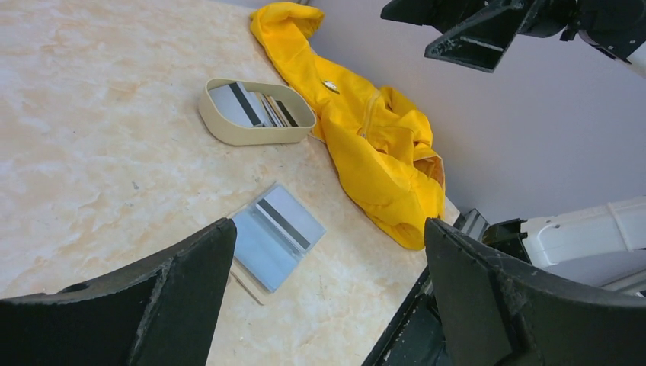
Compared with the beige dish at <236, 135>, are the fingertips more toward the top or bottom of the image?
The fingertips are nearer the bottom of the image than the beige dish at <236, 135>.
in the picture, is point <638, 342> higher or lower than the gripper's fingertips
Point <638, 342> is lower in the picture.
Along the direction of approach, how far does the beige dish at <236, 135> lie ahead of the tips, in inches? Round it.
Ignoring sideways offset, the beige dish at <236, 135> is ahead of the fingertips along the gripper's axis by 10 inches.
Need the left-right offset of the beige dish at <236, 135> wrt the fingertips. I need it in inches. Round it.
To line the gripper up with the beige dish at <236, 135>, it needs to move 5 inches left.
